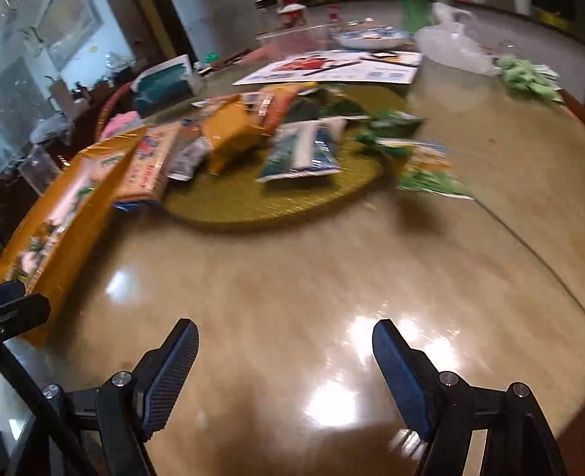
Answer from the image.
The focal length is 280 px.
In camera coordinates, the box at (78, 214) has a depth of 9 inches.
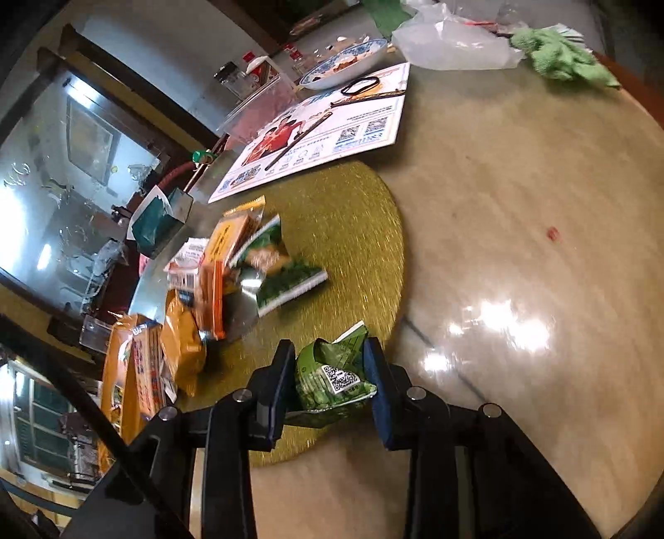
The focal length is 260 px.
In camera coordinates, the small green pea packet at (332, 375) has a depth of 4 inches.
